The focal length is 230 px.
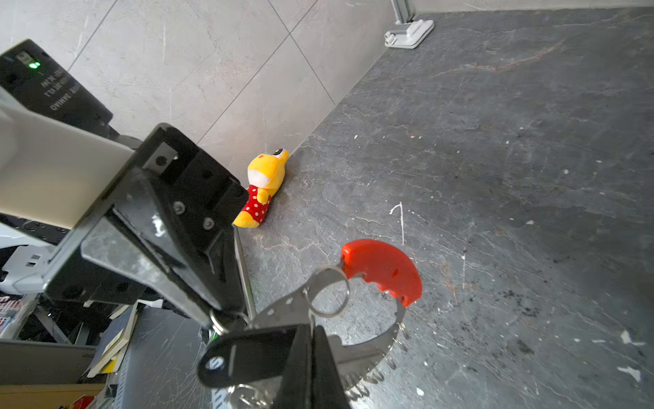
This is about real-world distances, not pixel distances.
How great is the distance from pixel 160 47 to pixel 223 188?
0.512 m

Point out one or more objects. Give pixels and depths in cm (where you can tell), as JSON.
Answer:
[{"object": "keyring", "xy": [281, 308]}, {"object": "key", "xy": [249, 353]}, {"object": "red bar", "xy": [382, 271], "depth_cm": 13.8}]

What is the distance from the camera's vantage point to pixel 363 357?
0.113 m

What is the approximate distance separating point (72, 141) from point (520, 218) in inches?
15.61

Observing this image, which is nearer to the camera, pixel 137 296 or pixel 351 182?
pixel 137 296

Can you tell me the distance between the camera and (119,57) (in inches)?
18.51

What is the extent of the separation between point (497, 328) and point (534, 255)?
8.5 centimetres

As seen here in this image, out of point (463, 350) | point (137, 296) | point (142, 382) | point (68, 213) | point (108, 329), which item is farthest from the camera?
point (108, 329)

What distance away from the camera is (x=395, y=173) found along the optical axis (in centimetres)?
40.6

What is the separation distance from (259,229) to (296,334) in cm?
50.6

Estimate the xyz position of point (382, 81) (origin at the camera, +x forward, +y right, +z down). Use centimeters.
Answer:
(54.5, 16.7, -27.5)

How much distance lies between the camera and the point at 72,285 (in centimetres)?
11.7

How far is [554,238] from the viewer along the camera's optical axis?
0.805 feet

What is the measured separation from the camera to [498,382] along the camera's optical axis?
22.3cm

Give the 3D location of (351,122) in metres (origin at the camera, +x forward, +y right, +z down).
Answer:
(0.545, 0.091, -0.183)

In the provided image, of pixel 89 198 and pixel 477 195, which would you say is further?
pixel 477 195

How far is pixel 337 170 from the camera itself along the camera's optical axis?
49.8 cm

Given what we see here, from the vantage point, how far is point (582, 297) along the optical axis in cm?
21.6
